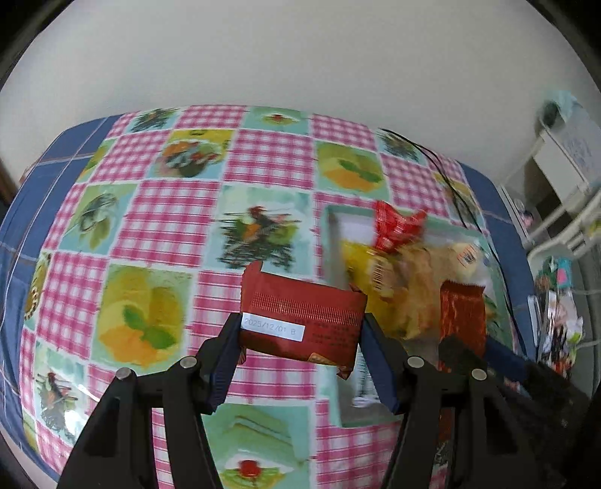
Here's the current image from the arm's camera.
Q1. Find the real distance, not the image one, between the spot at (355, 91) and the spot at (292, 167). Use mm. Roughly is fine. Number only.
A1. 229

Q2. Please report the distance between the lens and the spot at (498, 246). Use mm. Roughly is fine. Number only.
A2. 347

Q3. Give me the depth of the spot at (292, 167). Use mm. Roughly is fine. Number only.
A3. 308

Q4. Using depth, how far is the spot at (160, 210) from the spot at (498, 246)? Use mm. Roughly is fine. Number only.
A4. 595

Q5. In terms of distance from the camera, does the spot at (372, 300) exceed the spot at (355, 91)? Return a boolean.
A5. false

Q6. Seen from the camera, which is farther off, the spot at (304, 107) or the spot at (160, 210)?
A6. spot at (304, 107)

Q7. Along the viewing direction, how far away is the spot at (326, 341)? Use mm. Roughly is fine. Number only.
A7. 106

